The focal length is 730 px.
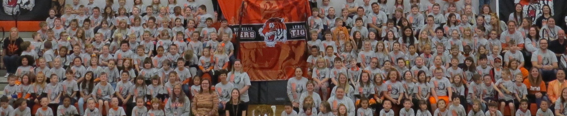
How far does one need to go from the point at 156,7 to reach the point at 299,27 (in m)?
3.51

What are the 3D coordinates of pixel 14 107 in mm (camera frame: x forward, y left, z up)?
(11647, 4294, -796)

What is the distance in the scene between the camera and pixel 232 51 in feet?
45.5

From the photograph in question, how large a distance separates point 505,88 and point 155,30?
6.91 m

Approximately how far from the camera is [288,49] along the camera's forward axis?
46.7ft

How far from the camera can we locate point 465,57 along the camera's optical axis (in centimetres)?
1343

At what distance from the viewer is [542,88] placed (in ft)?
41.4

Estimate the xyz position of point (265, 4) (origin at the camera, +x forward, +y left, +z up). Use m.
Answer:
(14.63, 0.36, 1.06)

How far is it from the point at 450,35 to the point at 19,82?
8.14 m

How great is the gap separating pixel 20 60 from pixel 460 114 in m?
7.99

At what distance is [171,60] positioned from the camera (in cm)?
1360

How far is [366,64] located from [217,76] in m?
2.78

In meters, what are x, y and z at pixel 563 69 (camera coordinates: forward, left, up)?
(13.47, -5.12, -0.21)

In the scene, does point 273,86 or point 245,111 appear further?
point 273,86

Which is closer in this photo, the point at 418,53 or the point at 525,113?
the point at 525,113

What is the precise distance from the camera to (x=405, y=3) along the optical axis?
56.9 ft

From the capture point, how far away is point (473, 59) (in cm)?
1349

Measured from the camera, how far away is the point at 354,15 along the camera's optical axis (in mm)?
16102

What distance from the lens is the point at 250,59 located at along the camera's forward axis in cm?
1420

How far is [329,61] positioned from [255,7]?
2.22 m

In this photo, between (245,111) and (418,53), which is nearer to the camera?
(245,111)
